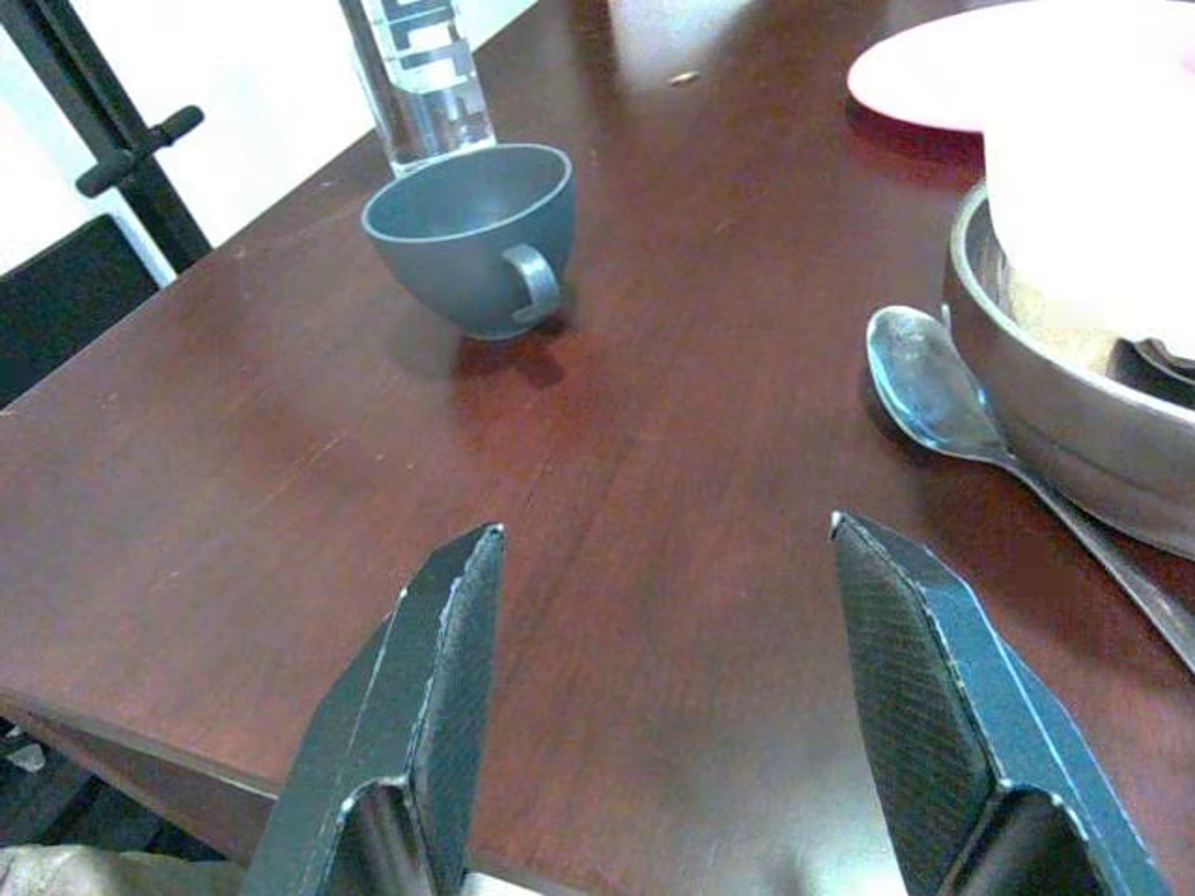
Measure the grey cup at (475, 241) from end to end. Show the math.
Real size ≈ 8.2 cm
Endpoints: (374, 241), (570, 241)
Apparent size = 570 − 374 = 196 px
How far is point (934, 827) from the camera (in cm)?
7.7
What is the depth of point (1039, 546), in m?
0.218
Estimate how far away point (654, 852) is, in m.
0.180
